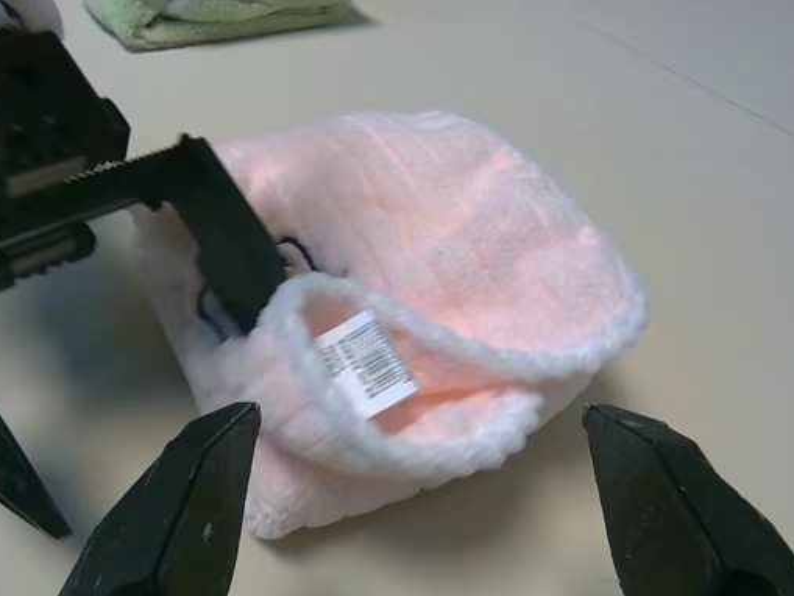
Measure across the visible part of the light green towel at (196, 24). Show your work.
Actual size ≈ 15.2 cm
Endpoints: (103, 24), (325, 24)
Apparent size = 325 - 103 = 222 px
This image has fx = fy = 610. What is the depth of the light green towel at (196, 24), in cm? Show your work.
Distance from the camera = focal length * actual size / apparent size = 610 * 15.2 / 222 = 41.8 cm
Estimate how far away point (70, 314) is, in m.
0.219
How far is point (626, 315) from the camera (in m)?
0.180
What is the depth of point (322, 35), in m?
0.427
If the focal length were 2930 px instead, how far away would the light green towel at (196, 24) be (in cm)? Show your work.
Distance from the camera = focal length * actual size / apparent size = 2930 * 15.2 / 222 = 200.6 cm
